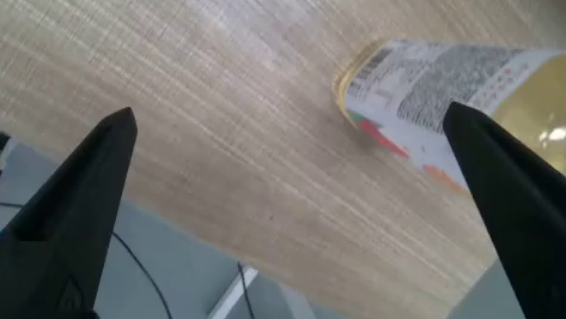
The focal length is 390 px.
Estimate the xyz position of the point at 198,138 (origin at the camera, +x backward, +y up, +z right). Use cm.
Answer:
(-24.6, 1.3, -5.4)

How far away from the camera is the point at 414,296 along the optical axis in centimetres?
35.6

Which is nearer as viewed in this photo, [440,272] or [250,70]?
[250,70]

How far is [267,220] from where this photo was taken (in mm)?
283

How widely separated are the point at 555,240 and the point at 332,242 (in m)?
0.233

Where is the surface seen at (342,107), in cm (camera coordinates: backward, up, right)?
(-26.4, 3.5, 4.0)

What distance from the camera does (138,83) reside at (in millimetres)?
224

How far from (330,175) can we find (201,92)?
0.363 feet

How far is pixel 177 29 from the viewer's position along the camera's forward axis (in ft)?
0.724

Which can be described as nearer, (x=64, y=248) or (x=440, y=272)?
(x=64, y=248)

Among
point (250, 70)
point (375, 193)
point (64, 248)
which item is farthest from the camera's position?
point (375, 193)

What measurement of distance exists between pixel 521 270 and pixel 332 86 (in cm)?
18.6

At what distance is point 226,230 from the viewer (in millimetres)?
276

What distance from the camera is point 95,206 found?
0.289 feet

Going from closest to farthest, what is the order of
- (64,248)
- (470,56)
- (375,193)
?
(64,248) < (470,56) < (375,193)

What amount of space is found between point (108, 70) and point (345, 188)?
180mm

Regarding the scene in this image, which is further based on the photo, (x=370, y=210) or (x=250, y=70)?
(x=370, y=210)

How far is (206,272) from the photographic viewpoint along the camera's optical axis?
1.185m

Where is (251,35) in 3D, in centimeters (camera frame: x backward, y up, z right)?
(-23.5, 7.6, -1.9)

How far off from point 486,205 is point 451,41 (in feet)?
0.680

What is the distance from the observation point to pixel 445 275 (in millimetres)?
358

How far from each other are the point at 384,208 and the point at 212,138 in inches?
5.81

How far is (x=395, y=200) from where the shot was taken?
31.2cm
